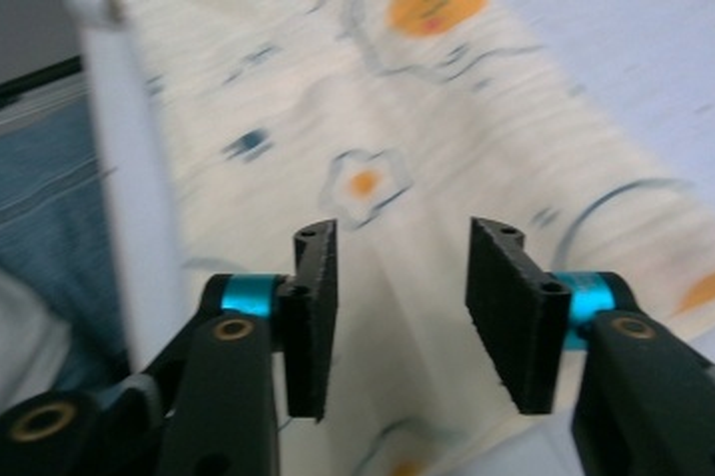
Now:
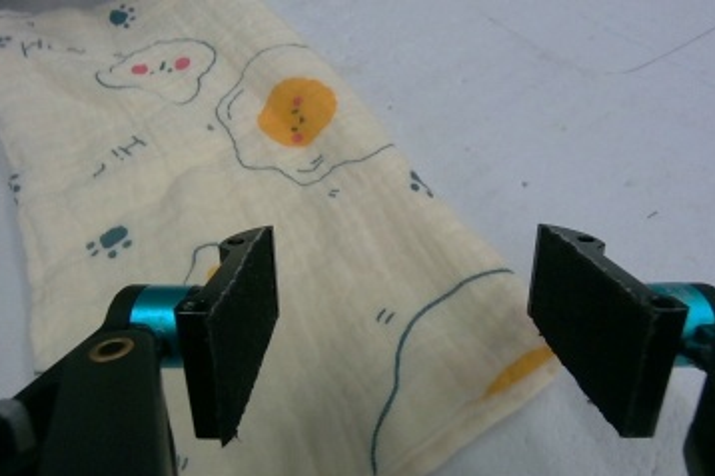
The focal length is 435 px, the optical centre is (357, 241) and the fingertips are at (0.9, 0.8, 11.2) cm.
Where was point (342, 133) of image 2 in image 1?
[492, 20]
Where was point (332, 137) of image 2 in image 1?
[480, 23]
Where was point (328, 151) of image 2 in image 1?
[475, 42]
